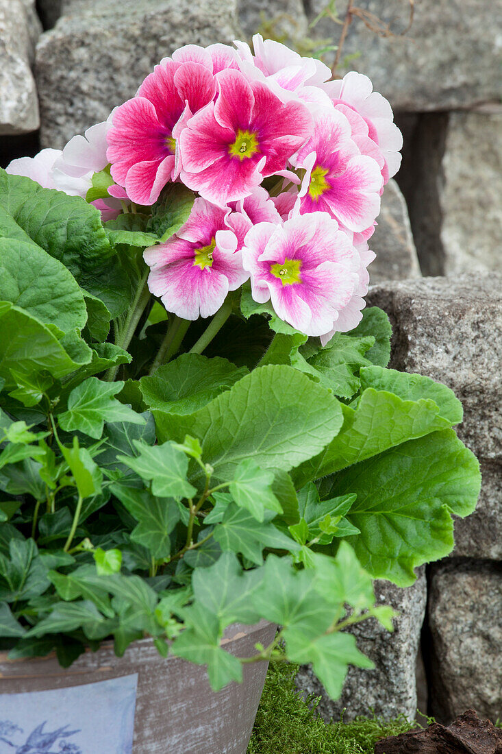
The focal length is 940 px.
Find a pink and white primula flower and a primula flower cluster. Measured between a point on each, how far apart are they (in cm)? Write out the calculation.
Pink and white primula flower: pixel (240, 138), depth ~ 40.4 cm
Primula flower cluster: pixel (247, 179), depth ~ 39.7 cm
Offset across the image ~ 1.9 cm
Depth offset = 40.4 - 39.7 = 0.7 cm
Straight-line distance = sqrt(offset across the image**2 + depth offset**2) = sqrt(1.9**2 + 0.7**2) = 2.0 cm
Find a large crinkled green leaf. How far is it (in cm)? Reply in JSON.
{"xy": [260, 421], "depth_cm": 36.6}
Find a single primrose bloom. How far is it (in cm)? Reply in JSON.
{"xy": [155, 126], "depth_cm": 40.4}
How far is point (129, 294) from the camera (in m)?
0.420
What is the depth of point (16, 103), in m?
0.592
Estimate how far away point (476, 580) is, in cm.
56.1
